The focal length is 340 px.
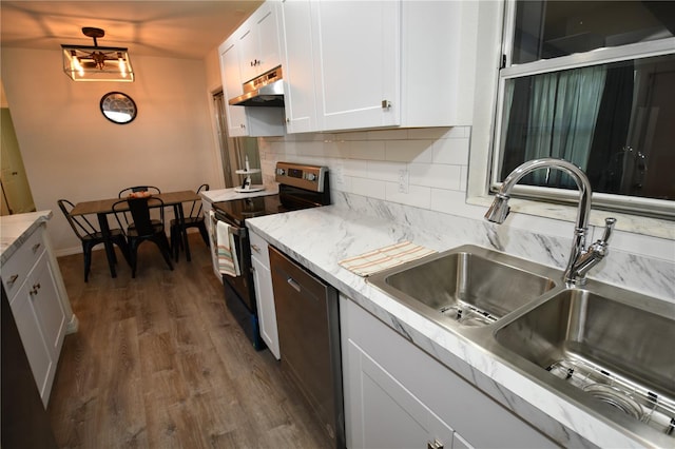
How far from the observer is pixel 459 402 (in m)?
0.79

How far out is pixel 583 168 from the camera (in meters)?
1.17

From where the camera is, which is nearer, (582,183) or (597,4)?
(582,183)

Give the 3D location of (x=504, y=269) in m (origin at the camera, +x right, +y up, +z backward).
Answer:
(0.58, -0.16, -1.18)

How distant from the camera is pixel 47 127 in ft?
13.5

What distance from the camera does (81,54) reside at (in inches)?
109

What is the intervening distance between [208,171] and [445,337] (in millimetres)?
4924

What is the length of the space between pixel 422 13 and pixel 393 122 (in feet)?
1.21

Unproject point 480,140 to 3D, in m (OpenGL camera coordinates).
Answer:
(0.57, 0.33, -1.35)

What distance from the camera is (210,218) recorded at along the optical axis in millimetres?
2756

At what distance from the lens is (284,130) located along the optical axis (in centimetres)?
279

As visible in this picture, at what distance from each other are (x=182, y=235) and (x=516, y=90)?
12.1ft

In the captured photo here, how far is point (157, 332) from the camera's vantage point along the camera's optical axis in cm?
252

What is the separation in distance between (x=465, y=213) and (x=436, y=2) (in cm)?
77

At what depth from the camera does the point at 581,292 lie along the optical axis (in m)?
0.98

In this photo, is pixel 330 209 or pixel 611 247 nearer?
pixel 611 247

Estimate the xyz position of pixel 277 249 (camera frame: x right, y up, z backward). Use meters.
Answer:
(-0.28, -0.12, -1.60)

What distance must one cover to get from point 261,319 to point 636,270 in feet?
5.91

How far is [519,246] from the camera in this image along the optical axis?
1218mm

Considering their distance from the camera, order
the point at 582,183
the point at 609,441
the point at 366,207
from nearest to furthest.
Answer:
the point at 609,441 < the point at 582,183 < the point at 366,207

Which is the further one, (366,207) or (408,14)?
(366,207)

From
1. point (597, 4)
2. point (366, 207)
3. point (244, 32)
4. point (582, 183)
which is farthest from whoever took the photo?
point (244, 32)

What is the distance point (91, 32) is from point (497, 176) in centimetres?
380
